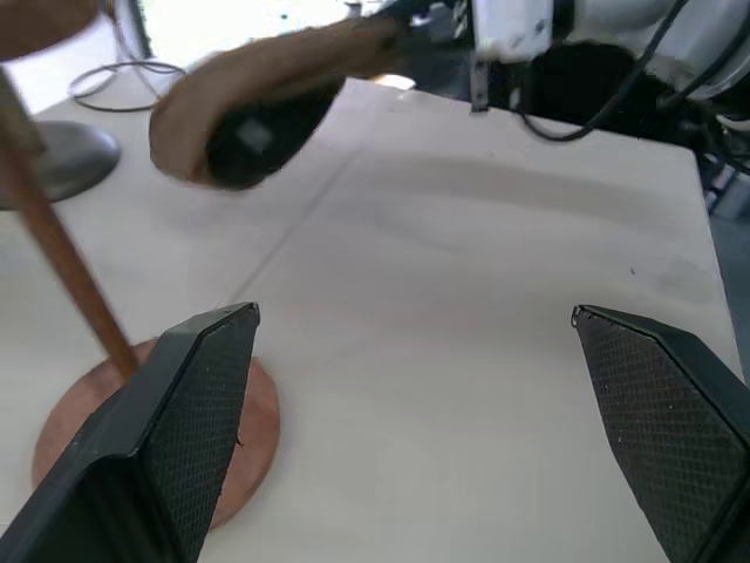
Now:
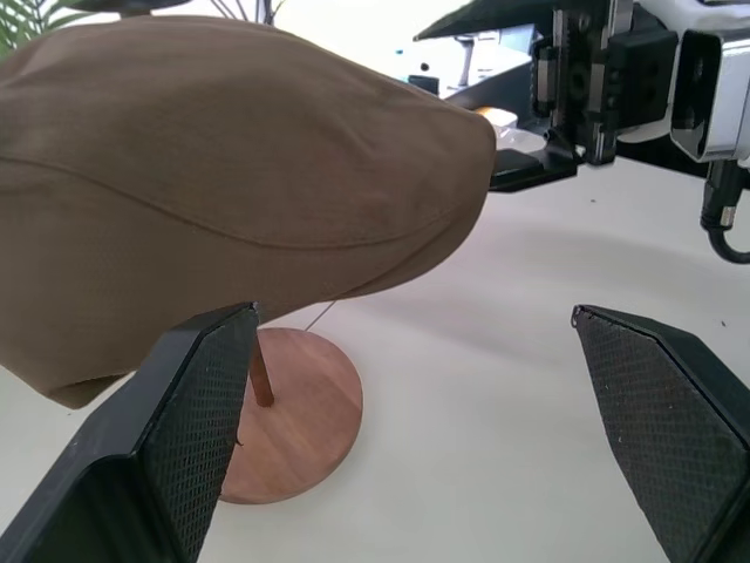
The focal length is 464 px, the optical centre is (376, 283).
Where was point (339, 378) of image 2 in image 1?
[251, 384]
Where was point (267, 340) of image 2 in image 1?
hidden
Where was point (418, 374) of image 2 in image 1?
[341, 365]
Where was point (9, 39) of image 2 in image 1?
out of view
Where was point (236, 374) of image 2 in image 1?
on the gripper
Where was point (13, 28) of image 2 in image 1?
out of view
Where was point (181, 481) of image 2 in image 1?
on the gripper
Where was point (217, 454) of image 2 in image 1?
on the gripper
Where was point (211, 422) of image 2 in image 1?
on the gripper
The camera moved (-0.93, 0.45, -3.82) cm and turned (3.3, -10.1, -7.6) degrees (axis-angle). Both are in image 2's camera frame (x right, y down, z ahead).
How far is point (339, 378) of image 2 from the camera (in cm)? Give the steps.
In image 1: (251, 384)
Lens distortion: small
With the camera's turn undone = (251, 384) rotated by (-3.3, 10.1, 7.6) degrees = (321, 397)
Parallax in y = 397 - 378 = 19 px
Pixels from centre = 397 - 283 = 114 px
Depth = (focal length · move down - pixels from centre · move ahead) / parallax = (464 · 0.45 - 114 · (-3.82)) / 19 = (208.8 - (-435.48)) / 19 = 644.28 / 19 = 33.9 cm
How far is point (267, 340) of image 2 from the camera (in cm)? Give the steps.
In image 1: hidden, so can't triangulate
Depth ≈ 36.3 cm
